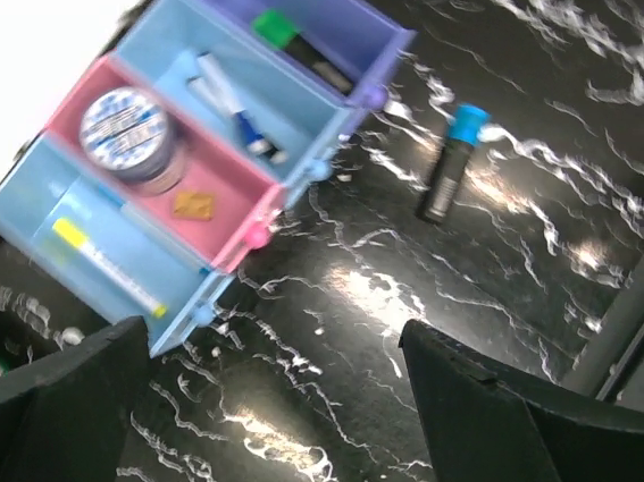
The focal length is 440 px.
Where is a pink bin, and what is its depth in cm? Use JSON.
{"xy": [208, 160], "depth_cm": 38.1}
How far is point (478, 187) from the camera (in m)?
0.39
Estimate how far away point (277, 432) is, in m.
0.37
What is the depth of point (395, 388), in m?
0.38
